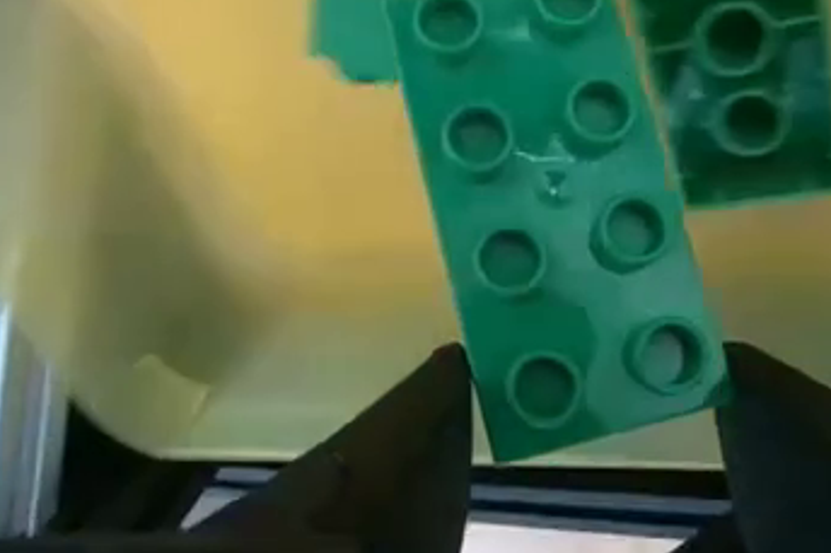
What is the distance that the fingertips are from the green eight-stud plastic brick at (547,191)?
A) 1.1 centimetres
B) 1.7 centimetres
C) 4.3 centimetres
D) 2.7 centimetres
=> D) 2.7 centimetres
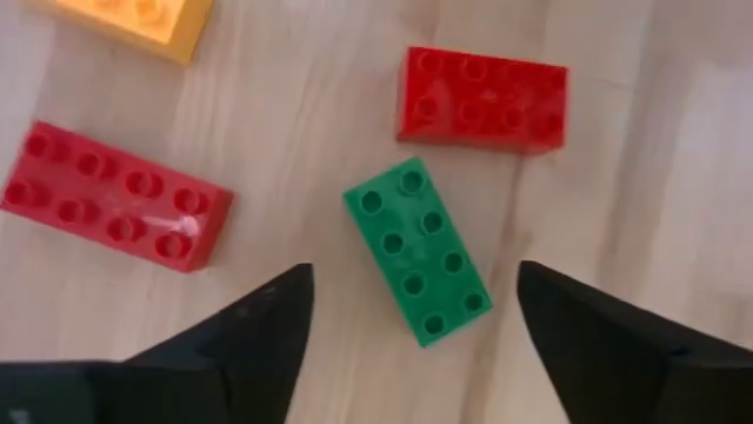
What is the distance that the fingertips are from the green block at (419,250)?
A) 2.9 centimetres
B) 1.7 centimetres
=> A) 2.9 centimetres
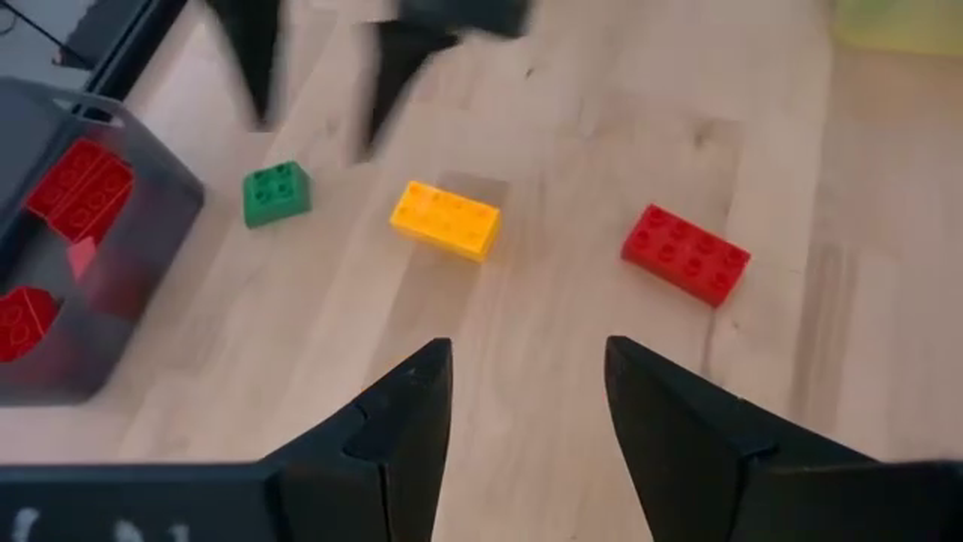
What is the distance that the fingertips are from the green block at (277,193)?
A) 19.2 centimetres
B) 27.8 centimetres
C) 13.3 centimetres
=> B) 27.8 centimetres
